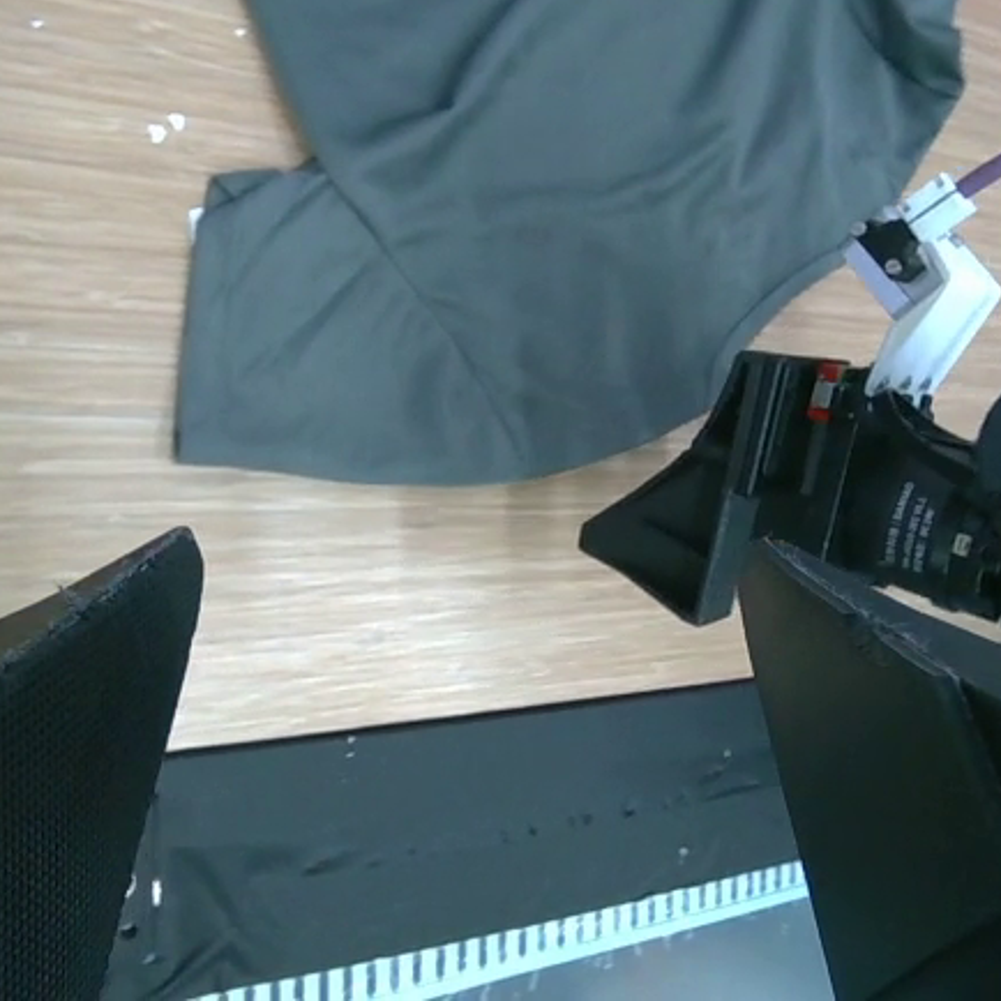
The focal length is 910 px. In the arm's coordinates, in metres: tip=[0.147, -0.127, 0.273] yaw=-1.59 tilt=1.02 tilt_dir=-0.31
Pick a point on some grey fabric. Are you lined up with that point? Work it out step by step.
Grey fabric: pixel (600, 123)
Spot straight below the gripper: (217, 535)
Gap right in the picture: about 0.187 m
Gap up in the picture: about 0.216 m
Picture right, in the arm's axes = (cos(yaw), sin(yaw)) = (cos(-1.59), sin(-1.59)) = (-0.019, -1.000)
Picture up, in the arm's axes = (-sin(yaw), cos(yaw)) = (1.000, -0.019)
Move = gap right * picture right + gap up * picture up = 0.187 * (-0.019, -1.000) + 0.216 * (1.000, -0.019) = (0.212, -0.191) m
Target = tip + move = (0.147, -0.127) + (0.212, -0.191) = (0.359, -0.318) m
Length of the move = sqrt(0.212^2 + (-0.191)^2) = 0.285 m
Lined up (within 0.02 m)? 0.285 >= 0.02, so no
